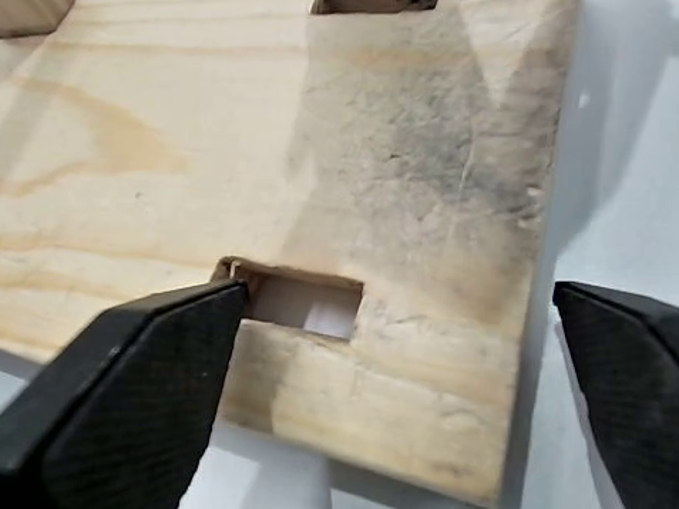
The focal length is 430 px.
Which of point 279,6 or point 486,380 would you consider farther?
point 279,6

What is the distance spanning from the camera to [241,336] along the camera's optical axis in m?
0.10

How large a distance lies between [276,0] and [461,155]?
0.08m

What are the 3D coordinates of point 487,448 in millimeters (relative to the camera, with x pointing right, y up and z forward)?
(26, -35, 73)

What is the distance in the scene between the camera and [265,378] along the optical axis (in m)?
0.09

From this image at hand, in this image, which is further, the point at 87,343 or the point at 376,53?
the point at 376,53

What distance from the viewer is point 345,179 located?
4.07 inches

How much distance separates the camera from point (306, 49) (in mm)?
125

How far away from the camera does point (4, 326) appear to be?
0.399 ft

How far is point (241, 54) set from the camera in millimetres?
134

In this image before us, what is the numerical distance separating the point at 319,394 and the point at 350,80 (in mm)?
79

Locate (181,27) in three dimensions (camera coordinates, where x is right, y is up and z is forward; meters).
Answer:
(-0.050, 0.073, 0.150)

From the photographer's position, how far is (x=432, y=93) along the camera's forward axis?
0.343 ft

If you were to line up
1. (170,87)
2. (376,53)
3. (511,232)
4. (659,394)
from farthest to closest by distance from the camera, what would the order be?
(170,87), (376,53), (511,232), (659,394)

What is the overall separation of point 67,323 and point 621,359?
4.84 inches

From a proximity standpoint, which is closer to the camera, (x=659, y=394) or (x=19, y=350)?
(x=659, y=394)

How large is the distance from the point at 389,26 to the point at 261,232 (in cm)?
6.7

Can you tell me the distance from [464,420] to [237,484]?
6.7 centimetres

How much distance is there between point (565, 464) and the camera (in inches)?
3.36

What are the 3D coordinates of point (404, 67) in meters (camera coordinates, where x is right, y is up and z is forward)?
(0.017, 0.048, 0.110)

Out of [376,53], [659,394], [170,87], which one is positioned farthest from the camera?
[170,87]

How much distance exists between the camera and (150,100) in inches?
5.48
